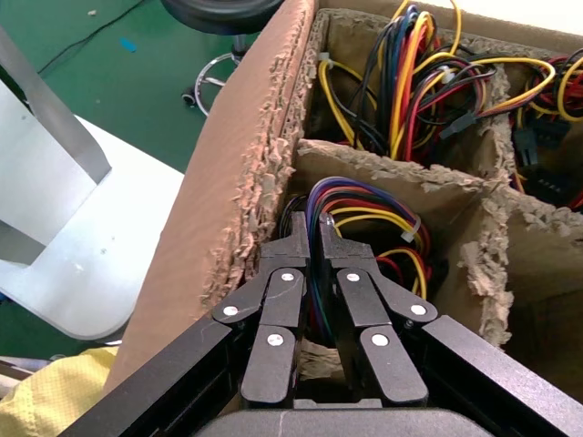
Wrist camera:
depth from camera for the spot at pixel 256,113
A: 0.072 m
B: 0.158 m
B
Depth check: which is nearer the camera, the spot at pixel 497,371 or the spot at pixel 290,189?
A: the spot at pixel 497,371
B: the spot at pixel 290,189
A
How far from the camera would you say the spot at pixel 215,385 is?
A: 0.046 m
B: 0.023 m
C: 0.090 m
C
1 m — is the spot at pixel 12,155 closer than that to the camera?
A: Yes
B: No
A
What distance separates the spot at pixel 463,298 from the camera?
A: 0.255 m
B: 0.165 m
B
Where along the depth axis is the spot at pixel 555,312, counting from the camera?
A: 0.235 m
B: 0.745 m
C: 0.418 m
A
need distance the spot at pixel 290,189 to the spot at pixel 215,385
A: 0.177 m
B: 0.272 m
C: 0.116 m
D: 0.076 m
C
